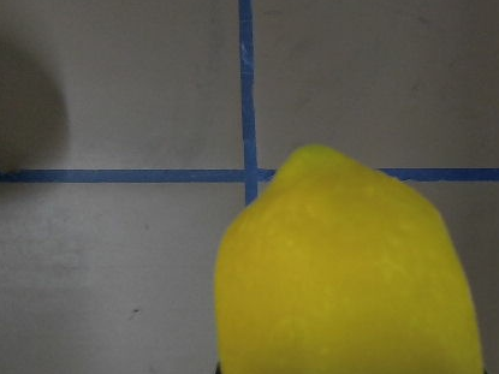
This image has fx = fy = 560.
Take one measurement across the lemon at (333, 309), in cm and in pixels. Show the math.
Actual size ≈ 6.3 cm
Edge pixels: (215, 309), (474, 309)
Size in the image = 474 − 215 = 259 px
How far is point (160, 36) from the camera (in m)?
0.409
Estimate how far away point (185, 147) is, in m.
0.424
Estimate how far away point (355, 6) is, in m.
0.407
